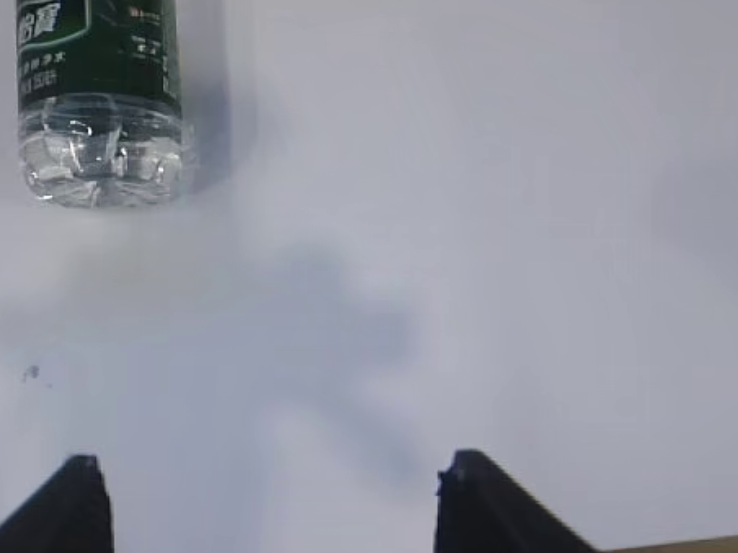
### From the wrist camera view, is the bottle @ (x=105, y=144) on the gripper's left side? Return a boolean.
True

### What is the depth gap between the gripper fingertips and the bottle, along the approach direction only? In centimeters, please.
~18.4 cm

